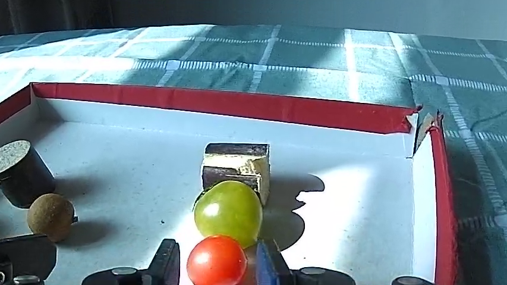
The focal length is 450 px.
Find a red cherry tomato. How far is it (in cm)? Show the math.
Pixel: (217, 261)
Edge pixels: (193, 283), (240, 245)
Apparent span = √((240 − 193)² + (283 − 245)²) = 60 px
Real span ≈ 2.7 cm
Depth = focal length × real span ÷ apparent span = 450 × 2.7 ÷ 60 = 20.2 cm
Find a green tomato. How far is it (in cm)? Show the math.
Pixel: (227, 210)
Edge pixels: (196, 202), (262, 220)
Apparent span = √((262 − 196)² + (220 − 202)²) = 68 px
Real span ≈ 3.3 cm
Depth = focal length × real span ÷ apparent span = 450 × 3.3 ÷ 68 = 21.8 cm
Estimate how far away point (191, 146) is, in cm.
31.0
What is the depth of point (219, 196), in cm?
21.4
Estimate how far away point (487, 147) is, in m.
0.287
